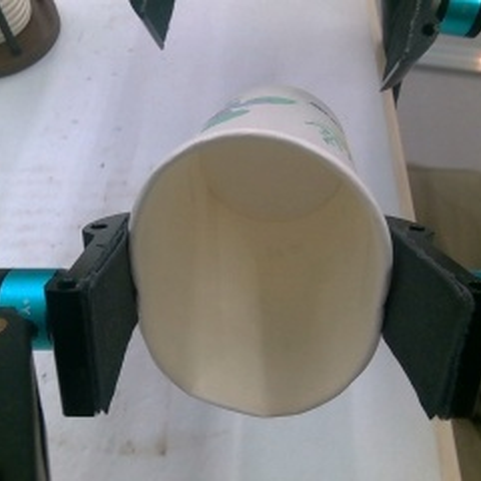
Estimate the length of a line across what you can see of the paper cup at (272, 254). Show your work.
Physical size ~ 5.6 cm
Opposite edges: (140, 317), (375, 205)
Apparent size = sqrt((375 - 140)**2 + (317 - 205)**2) = 260 px
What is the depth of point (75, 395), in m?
0.080
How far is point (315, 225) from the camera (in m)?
0.155
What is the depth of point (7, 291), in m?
0.083
